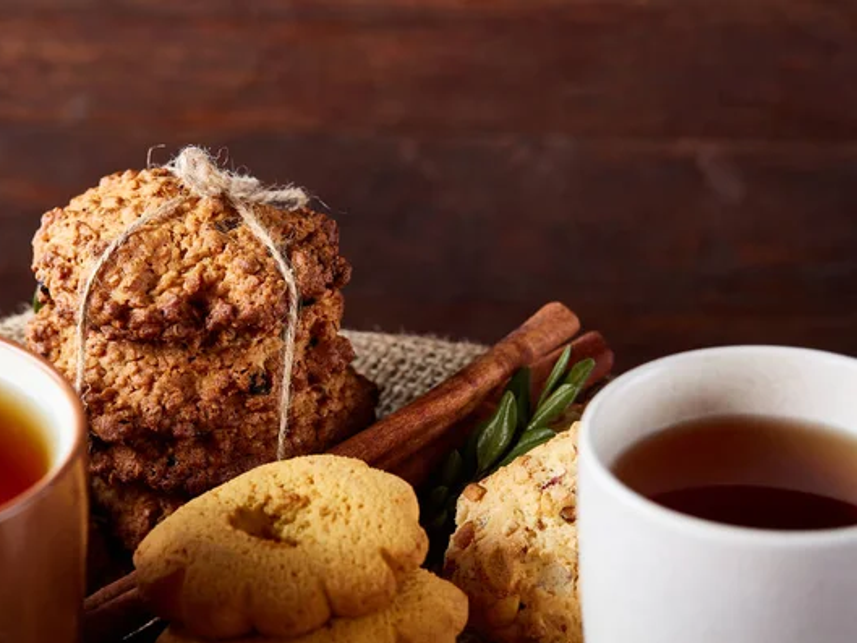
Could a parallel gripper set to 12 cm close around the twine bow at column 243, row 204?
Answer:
Yes.
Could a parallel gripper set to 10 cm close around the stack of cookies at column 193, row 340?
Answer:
Yes.
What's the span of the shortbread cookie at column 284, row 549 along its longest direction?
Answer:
5.9 cm.
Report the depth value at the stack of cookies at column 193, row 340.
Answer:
50.4 cm.
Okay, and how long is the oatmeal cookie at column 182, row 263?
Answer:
7.4 cm.
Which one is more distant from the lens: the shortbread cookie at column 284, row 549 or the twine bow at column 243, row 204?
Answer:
The twine bow.
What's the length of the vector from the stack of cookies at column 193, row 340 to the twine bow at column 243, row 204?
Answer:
3.9 cm.
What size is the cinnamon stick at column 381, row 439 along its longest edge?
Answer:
15.0 cm.
